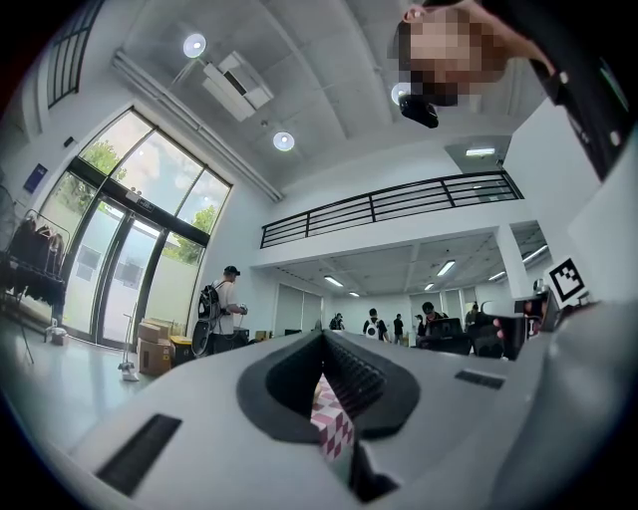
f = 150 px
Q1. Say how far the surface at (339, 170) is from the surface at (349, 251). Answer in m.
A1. 2.42 meters

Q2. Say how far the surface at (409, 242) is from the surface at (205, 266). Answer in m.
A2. 4.04 meters

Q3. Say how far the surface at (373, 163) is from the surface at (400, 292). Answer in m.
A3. 5.50 meters

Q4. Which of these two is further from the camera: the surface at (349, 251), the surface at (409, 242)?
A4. the surface at (349, 251)

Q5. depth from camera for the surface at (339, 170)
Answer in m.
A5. 3.72 meters

